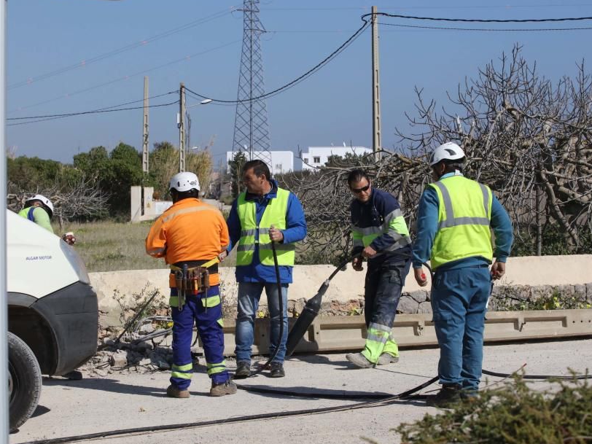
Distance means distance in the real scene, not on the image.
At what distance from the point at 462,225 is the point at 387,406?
1539 mm

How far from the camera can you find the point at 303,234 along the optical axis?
8157 mm

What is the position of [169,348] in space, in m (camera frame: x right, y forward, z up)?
(-1.35, 8.99, -1.35)

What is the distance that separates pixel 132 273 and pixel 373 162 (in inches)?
256

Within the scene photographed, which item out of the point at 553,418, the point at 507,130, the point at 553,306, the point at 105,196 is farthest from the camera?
the point at 105,196

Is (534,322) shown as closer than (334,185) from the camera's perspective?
Yes

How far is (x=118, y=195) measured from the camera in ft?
163

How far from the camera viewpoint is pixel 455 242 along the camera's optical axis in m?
6.47

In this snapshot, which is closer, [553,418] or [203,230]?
[553,418]

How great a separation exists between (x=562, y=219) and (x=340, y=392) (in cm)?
847

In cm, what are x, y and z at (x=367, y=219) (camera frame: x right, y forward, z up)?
(73, 859, 2)

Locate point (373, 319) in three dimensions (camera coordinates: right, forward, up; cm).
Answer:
(77, 844, -98)

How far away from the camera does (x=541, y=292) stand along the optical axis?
11.2 m

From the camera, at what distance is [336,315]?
34.0 ft

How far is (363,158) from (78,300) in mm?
9720

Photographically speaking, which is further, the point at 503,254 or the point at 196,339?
the point at 196,339

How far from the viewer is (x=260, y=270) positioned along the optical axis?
8010 millimetres

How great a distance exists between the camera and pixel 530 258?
1158 centimetres

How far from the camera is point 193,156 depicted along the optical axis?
5233cm

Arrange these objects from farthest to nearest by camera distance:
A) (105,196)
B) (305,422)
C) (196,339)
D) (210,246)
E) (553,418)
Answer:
(105,196)
(196,339)
(210,246)
(305,422)
(553,418)

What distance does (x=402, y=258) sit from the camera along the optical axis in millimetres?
8456

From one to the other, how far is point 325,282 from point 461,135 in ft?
23.2

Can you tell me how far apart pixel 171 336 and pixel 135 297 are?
106cm
